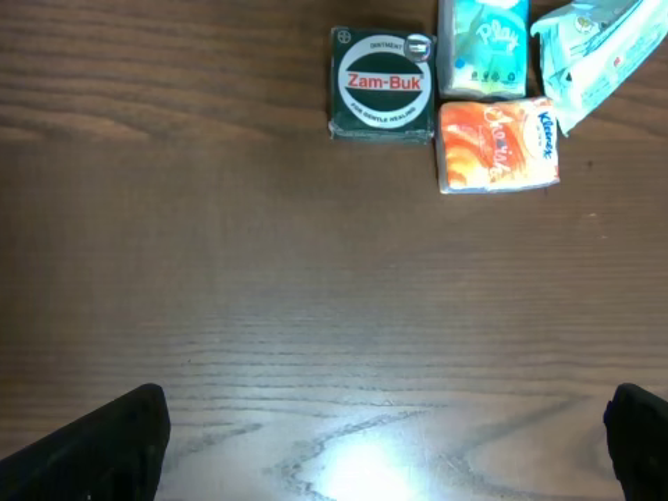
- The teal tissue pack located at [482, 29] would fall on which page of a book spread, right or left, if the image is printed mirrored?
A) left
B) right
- A) left
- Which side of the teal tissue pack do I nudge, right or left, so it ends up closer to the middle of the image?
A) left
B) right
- B) right
